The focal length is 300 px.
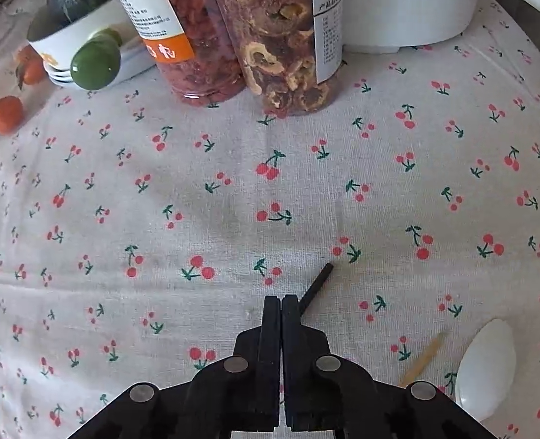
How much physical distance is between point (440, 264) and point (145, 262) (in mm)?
151

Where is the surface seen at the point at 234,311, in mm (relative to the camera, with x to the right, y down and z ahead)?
(-17, 44, 138)

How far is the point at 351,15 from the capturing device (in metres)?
0.140

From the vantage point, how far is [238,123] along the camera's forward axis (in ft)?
0.567

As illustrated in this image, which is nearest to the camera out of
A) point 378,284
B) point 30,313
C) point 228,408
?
point 228,408

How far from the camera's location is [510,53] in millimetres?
165

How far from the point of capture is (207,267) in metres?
0.146

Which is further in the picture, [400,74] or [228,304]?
[400,74]

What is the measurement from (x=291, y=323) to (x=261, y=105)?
0.129m

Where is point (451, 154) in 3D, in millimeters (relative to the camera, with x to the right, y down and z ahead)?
(102, -38, 147)

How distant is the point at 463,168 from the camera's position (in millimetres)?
143

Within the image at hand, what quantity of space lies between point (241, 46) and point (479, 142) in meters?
0.146

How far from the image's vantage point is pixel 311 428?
6.1 centimetres

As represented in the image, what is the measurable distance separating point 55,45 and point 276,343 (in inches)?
8.85

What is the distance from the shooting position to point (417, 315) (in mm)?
124

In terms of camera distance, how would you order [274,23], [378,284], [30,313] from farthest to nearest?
1. [30,313]
2. [378,284]
3. [274,23]

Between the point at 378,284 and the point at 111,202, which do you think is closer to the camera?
the point at 378,284

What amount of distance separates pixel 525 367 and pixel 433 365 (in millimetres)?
60

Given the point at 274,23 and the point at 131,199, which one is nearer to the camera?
the point at 274,23

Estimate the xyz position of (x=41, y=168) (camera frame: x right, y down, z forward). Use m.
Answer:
(-0.185, -0.042, 0.191)

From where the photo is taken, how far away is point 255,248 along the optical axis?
14.6cm

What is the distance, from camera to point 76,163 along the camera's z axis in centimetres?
18.5

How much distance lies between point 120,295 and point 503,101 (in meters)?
0.274
